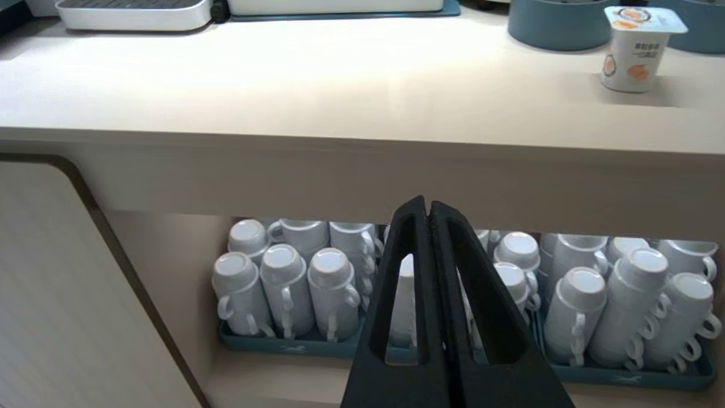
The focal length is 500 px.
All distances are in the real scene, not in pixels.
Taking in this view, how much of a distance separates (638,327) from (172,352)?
0.669m

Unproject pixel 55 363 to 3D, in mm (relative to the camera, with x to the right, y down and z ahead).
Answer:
(-465, 242, 754)

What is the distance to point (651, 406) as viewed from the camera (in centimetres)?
71.7

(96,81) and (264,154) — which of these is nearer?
(264,154)

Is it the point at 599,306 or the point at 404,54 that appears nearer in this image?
the point at 404,54

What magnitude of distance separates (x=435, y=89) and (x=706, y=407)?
65.6 centimetres

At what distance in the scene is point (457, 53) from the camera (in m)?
0.550

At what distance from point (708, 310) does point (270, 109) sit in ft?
2.142

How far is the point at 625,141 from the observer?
15.80 inches

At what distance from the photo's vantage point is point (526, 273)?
2.443 feet

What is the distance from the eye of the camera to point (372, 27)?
2.037ft

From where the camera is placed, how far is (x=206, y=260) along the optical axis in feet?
2.575

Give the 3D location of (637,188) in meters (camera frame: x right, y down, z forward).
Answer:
(0.236, -0.013, 0.416)

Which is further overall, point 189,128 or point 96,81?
point 96,81

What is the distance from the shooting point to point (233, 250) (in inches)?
32.02

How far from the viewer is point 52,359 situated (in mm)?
748

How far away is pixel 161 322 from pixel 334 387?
28.6cm
